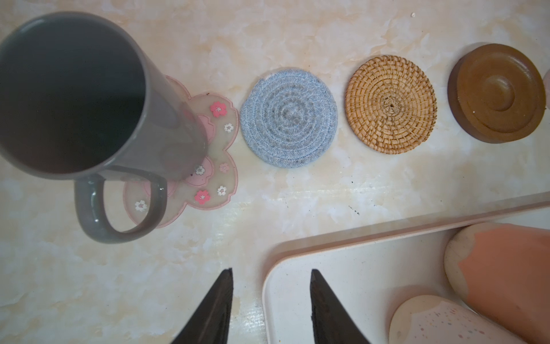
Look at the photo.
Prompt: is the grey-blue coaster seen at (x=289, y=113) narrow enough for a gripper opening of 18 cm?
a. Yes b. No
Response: a

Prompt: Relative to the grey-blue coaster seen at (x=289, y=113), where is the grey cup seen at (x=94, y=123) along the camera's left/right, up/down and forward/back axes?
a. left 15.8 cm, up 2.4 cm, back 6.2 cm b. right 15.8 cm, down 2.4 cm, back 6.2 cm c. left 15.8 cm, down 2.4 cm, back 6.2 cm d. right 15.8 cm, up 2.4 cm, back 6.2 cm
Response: c

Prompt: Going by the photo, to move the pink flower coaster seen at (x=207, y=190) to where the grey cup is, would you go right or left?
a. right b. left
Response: b

